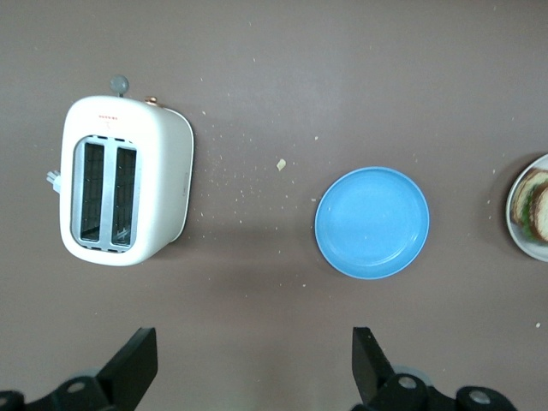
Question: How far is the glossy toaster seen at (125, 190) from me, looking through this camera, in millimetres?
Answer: 460 millimetres.

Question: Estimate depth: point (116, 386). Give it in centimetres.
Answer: 11.4 centimetres.

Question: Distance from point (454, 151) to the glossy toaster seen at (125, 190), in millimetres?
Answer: 537 millimetres.

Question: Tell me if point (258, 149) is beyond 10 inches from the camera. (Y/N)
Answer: Y.

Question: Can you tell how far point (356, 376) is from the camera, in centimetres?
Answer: 14.2 centimetres.

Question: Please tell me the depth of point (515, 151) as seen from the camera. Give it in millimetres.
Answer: 573 millimetres.

